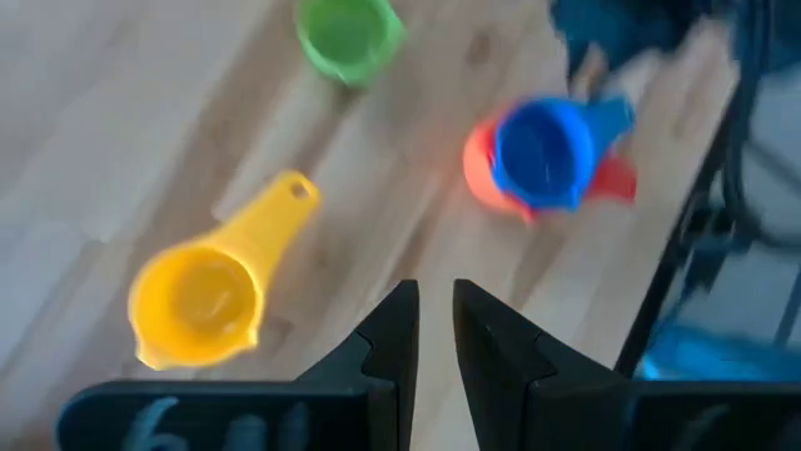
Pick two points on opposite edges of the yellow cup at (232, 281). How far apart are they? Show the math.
True span ≈ 6.4 cm
Edges: (203, 235), (260, 324)
Span in the image = sqrt((260 - 203)^2 + (324 - 235)^2) = 106 px
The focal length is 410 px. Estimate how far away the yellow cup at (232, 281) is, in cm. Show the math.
Distance from the camera = focal length * true span / span in the image = 410 * 6.4 / 106 = 24.8 cm
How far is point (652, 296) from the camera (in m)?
0.380
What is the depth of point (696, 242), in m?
0.366
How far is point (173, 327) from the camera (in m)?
0.255
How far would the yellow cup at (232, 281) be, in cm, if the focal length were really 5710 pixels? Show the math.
Distance from the camera = focal length * true span / span in the image = 5710 * 6.4 / 106 = 344.8 cm
